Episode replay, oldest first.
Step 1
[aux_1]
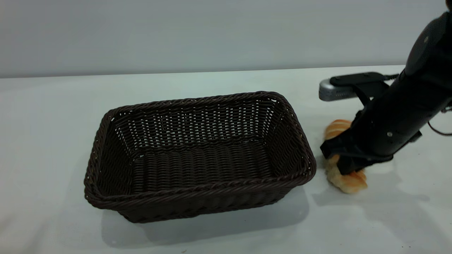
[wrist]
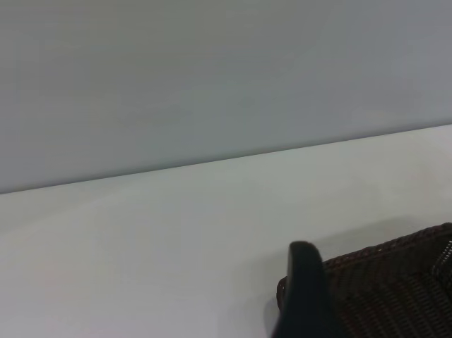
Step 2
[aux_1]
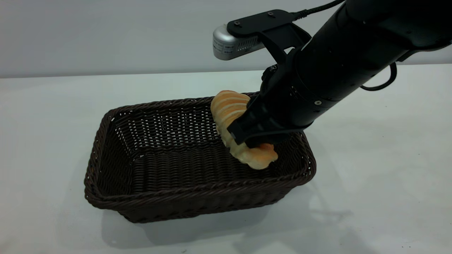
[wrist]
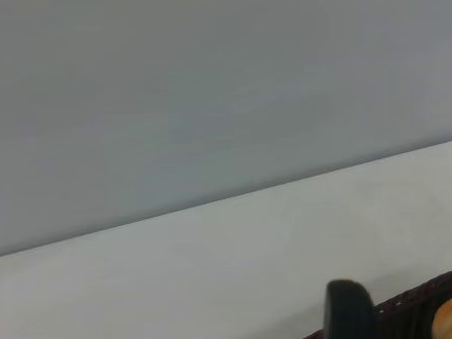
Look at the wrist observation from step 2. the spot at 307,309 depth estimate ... 74 centimeters
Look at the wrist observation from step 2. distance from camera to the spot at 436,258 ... 79 centimeters
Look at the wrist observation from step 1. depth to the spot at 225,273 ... 67 centimeters
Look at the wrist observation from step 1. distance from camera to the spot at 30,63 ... 56 centimeters
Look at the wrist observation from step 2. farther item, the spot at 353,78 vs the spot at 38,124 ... the spot at 353,78
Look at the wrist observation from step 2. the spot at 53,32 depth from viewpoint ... 60 centimeters
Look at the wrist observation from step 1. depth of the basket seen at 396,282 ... 65 centimeters
